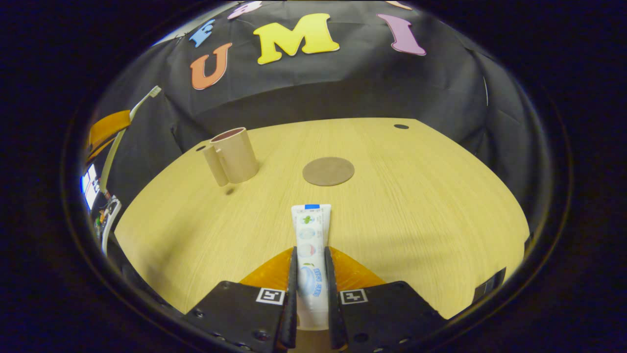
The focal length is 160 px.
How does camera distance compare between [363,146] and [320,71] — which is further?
[320,71]

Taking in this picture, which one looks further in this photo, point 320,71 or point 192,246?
point 320,71

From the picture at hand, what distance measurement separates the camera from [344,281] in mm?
82

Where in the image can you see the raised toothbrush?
(115, 150)

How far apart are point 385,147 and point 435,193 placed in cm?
17.7

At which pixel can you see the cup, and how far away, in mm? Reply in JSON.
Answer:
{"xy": [234, 156], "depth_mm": 247}

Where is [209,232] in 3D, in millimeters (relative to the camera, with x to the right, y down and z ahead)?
(-150, 84, 176)

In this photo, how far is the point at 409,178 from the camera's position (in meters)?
0.222

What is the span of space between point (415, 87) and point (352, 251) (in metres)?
0.657

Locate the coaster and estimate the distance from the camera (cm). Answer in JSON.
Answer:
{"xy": [328, 171], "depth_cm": 26.8}

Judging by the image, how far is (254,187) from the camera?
0.841 feet

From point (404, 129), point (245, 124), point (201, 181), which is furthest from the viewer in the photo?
point (245, 124)

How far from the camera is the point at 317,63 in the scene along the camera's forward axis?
439mm

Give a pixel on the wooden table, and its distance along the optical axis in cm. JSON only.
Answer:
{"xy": [417, 196], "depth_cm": 18.7}

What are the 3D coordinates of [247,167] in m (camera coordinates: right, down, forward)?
(-0.125, -0.027, 0.273)

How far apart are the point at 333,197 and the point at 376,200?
5.9 centimetres

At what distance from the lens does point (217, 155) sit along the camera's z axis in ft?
0.708

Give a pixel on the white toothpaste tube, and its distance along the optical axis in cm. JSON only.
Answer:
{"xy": [311, 223], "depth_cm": 14.5}

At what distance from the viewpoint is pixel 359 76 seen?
1.451 ft

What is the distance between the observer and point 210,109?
0.566 metres

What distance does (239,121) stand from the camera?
608mm

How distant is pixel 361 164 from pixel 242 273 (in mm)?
265
